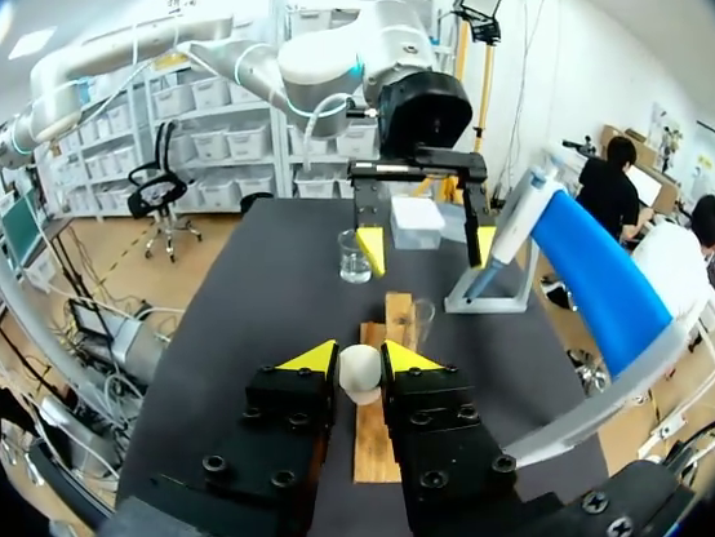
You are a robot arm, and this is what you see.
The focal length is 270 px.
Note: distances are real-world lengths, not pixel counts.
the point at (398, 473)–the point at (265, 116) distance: 230.8 cm.
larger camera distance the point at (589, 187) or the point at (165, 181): The point at (165, 181).
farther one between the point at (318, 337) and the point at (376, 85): The point at (318, 337).
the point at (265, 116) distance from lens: 186.0 cm.
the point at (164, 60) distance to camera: 123.4 cm.
